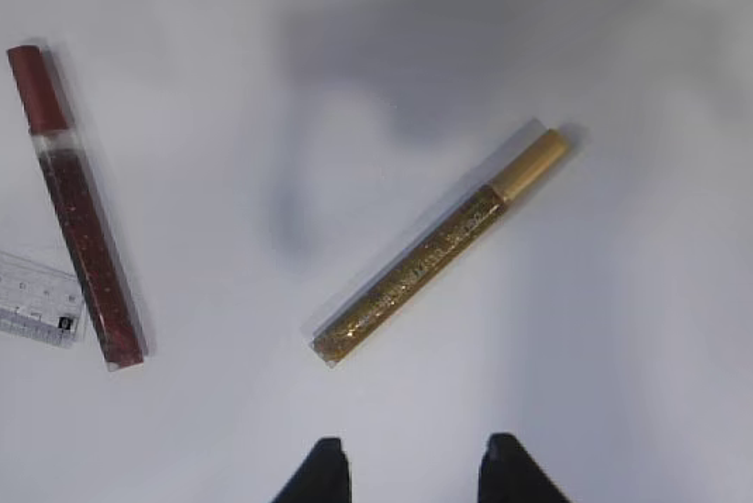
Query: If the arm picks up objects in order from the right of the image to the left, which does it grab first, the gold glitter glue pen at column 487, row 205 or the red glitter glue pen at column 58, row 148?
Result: The gold glitter glue pen.
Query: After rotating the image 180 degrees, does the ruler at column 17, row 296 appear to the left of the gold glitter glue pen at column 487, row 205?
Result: No.
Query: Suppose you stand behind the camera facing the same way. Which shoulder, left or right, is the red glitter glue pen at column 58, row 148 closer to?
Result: Left.
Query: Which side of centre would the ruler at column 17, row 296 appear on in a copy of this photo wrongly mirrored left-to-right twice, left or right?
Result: Left.
